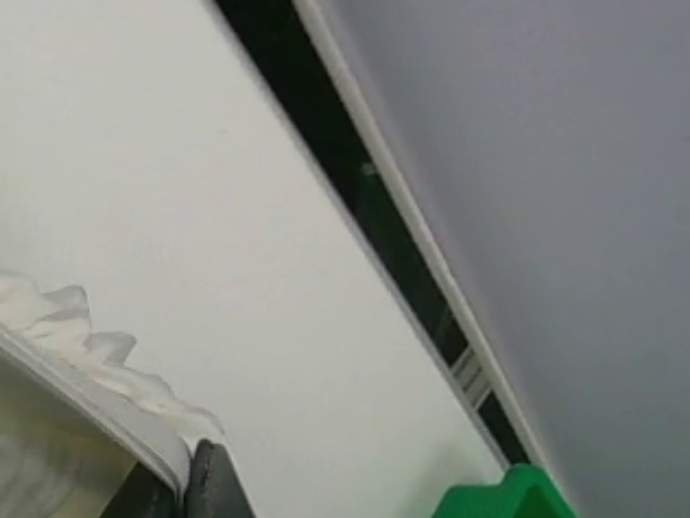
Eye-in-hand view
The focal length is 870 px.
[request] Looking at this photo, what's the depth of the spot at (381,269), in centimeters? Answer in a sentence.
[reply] From the lens, the spot at (381,269) is about 55.6 centimeters away.
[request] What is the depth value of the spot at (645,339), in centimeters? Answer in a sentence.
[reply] The range from the camera to the spot at (645,339) is 51.4 centimeters.
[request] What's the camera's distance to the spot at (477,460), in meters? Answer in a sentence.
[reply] The spot at (477,460) sits 0.592 meters from the camera.
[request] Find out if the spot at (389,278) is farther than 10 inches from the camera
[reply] Yes.
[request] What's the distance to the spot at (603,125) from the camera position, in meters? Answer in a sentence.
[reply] In this image, the depth of the spot at (603,125) is roughly 0.449 meters.
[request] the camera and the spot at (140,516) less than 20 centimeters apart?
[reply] Yes.
